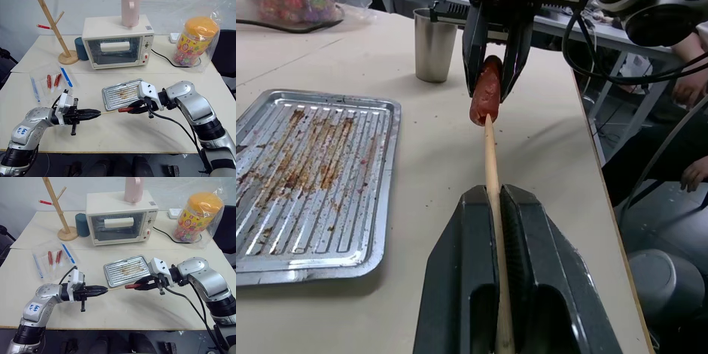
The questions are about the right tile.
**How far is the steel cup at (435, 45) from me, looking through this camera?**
40 cm

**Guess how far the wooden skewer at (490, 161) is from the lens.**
12 cm

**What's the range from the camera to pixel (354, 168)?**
25 cm

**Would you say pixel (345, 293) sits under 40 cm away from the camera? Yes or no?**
yes

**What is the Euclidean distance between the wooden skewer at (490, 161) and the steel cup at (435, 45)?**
33 cm

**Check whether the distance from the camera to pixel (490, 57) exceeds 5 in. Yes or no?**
yes

